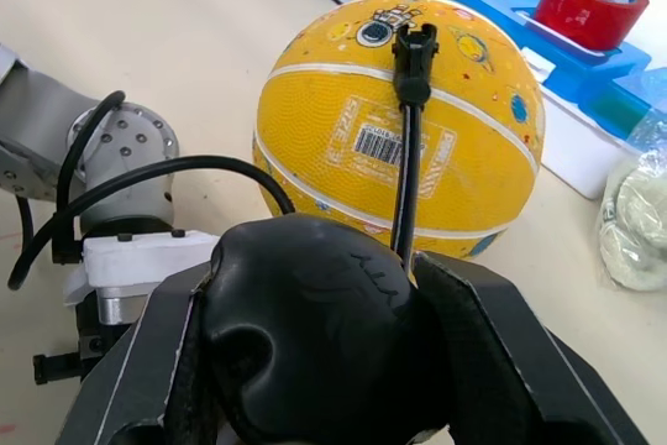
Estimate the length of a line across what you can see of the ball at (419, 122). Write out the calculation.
Actual span ≈ 14.2 cm
Opposite edges: (273, 68), (537, 166)
Span in the image = √((537 - 273)² + (166 - 68)²) = 282 px
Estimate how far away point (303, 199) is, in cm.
23.4
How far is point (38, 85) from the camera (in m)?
0.236
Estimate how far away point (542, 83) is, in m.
0.461
